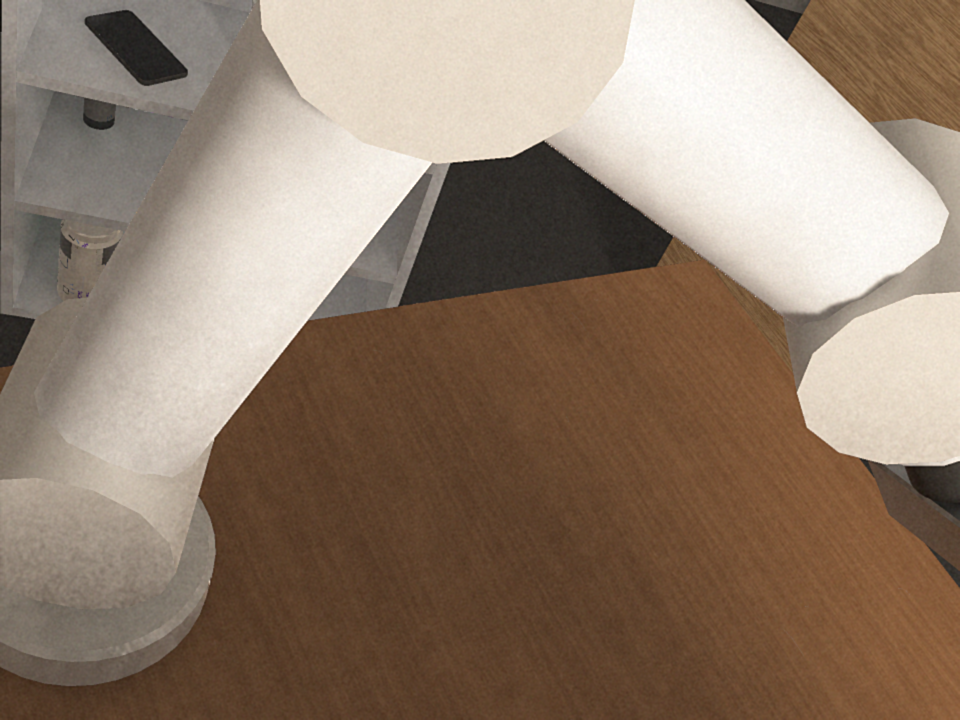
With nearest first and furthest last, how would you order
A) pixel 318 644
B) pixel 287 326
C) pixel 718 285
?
pixel 287 326 → pixel 318 644 → pixel 718 285

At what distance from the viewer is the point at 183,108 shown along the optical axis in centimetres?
138.9

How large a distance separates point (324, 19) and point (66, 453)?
10.08 inches

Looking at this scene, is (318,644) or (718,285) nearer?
(318,644)

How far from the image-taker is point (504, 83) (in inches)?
12.68

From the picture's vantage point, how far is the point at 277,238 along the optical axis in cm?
39.1

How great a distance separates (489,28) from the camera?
31.0 centimetres

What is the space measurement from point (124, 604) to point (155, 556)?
4.9 centimetres

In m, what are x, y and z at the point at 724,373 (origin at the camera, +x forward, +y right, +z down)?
(0.907, 0.197, 0.011)

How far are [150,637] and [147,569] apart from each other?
0.264ft

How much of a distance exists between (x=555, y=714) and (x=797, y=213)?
1.222ft

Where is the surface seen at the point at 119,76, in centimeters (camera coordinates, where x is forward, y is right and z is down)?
(139.2, -44.5, -35.0)

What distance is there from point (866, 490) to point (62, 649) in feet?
1.942

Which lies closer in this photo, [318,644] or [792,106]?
[792,106]

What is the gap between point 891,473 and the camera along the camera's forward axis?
1.883 feet

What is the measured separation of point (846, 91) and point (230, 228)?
1363 mm

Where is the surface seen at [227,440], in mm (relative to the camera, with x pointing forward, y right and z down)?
(717, -160, 51)

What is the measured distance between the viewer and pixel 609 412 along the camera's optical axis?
83.8 cm

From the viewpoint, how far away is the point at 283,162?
0.369m

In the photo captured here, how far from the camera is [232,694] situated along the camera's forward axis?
60.8 centimetres

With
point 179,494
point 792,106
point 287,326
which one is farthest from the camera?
point 179,494

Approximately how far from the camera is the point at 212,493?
0.688 meters

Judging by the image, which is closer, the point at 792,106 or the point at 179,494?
the point at 792,106
